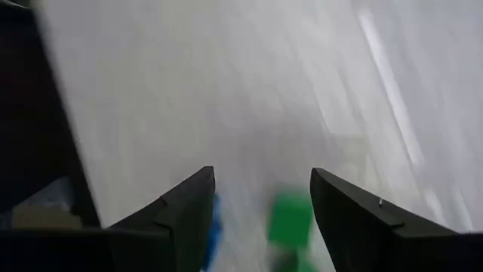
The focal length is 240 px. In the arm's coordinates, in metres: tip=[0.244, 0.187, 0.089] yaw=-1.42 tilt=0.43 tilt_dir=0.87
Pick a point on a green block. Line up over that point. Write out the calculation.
Green block: at (290, 220)
Spot straight below the gripper: (286, 154)
Offset right in the picture ≈ 0.005 m
Offset up in the picture ≈ -0.044 m
Picture right, in the arm's axes = (cos(yaw), sin(yaw)) = (cos(-1.42), sin(-1.42)) = (0.150, -0.989)
Picture up, in the arm's axes = (-sin(yaw), cos(yaw)) = (0.989, 0.150)
Move = offset right × picture right + offset up × picture up = 0.005 × (0.150, -0.989) + (-0.044) × (0.989, 0.150) = (-0.043, -0.012) m
New position = tip + move = (0.244, 0.187) + (-0.043, -0.012) = (0.201, 0.175) m
Length of the move = √((-0.043)² + (-0.012)²) = 0.045 m
Lined up before the move (within 0.02 m)? 0.045 ≥ 0.02, so no
